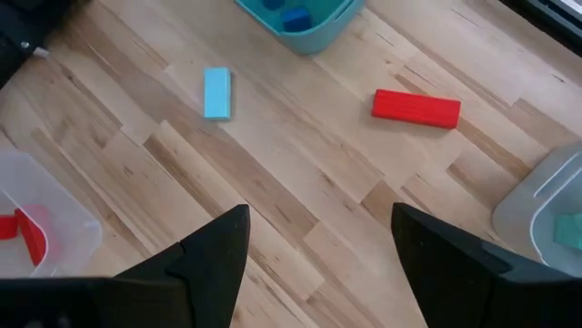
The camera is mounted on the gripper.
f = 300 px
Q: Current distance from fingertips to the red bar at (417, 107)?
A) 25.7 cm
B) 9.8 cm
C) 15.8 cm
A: A
